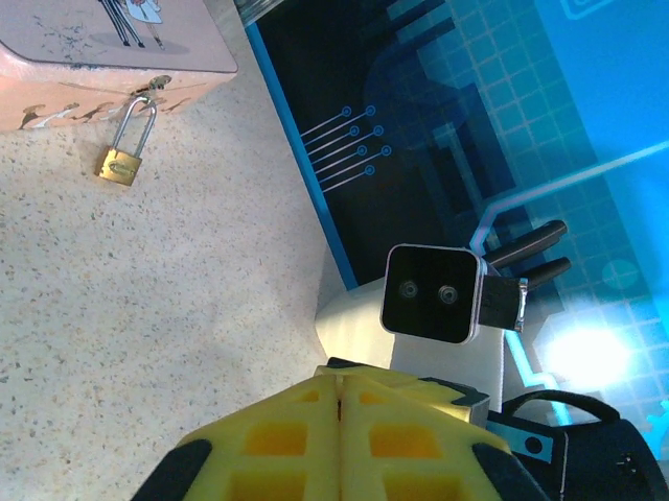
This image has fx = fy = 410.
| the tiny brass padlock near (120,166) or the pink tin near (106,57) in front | pink tin |
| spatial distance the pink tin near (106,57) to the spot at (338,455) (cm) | 29.3 |
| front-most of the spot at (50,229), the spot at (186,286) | spot at (50,229) |
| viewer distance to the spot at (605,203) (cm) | 57.8 |
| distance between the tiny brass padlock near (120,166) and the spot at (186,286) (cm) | 11.6 |
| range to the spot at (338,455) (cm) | 6.0 |
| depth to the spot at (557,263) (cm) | 48.8 |
